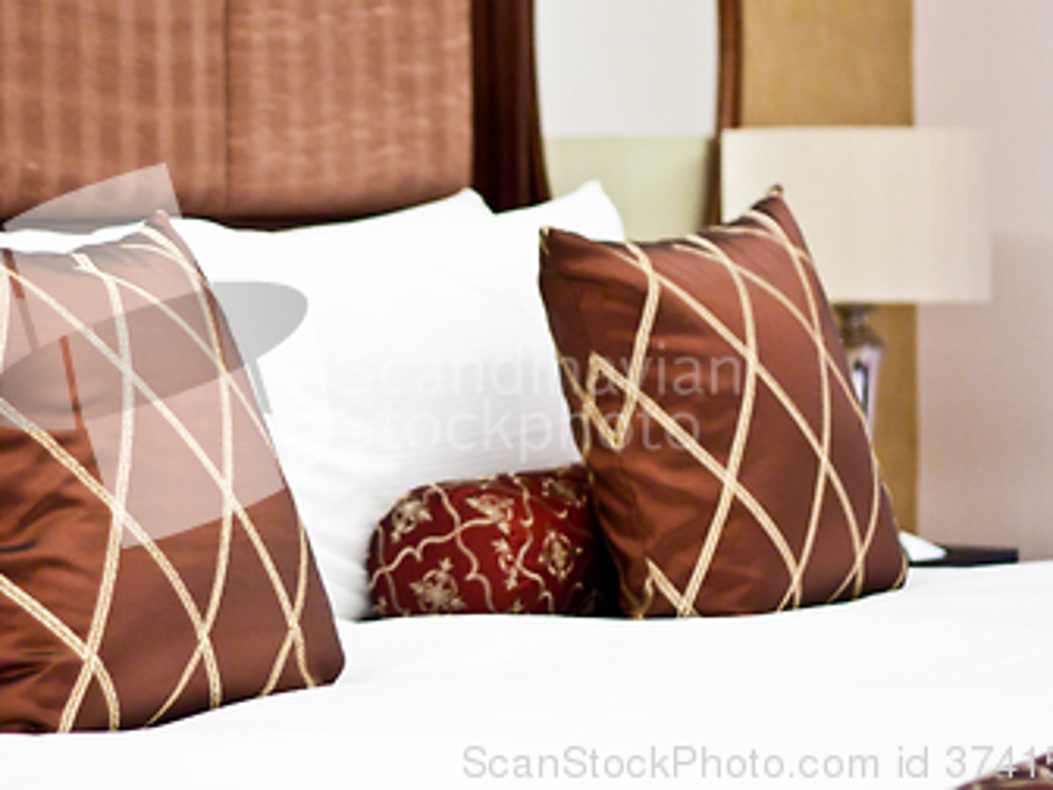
Tell me how far into the scene the white pillow at [402, 358] sits, measured from the camera. Measure in m. Answer: 2.23 metres
